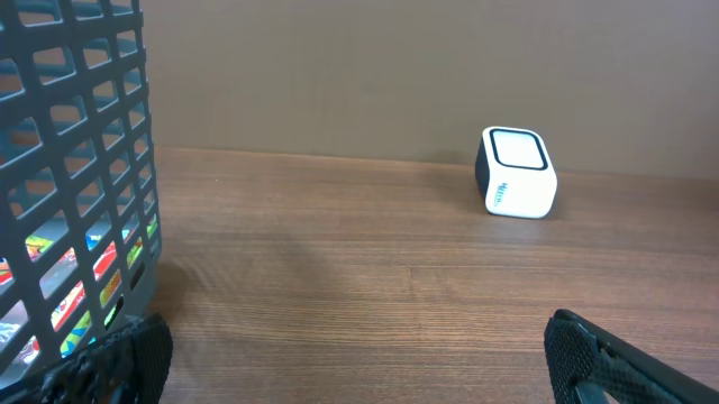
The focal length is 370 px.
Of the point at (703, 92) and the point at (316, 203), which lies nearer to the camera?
The point at (316, 203).

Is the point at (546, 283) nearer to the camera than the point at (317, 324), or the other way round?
The point at (317, 324).

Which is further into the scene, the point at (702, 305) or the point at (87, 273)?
The point at (702, 305).

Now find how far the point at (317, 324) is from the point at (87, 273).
Roughly 17.3 centimetres.

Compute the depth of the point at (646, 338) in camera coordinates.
Roughly 33.0 centimetres.

